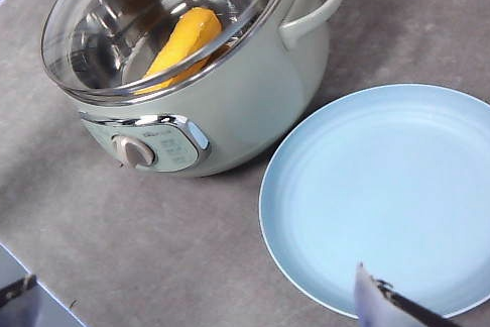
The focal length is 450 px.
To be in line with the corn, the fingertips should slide 0.6 in to the left.
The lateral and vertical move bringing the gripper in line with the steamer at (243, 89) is 1.3 in to the right and 1.0 in up.
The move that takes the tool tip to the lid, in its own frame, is 4.0 in to the left, 2.2 in up and 15.0 in forward.
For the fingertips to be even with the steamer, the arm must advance 9.5 in.
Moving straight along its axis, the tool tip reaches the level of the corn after 13.3 in.
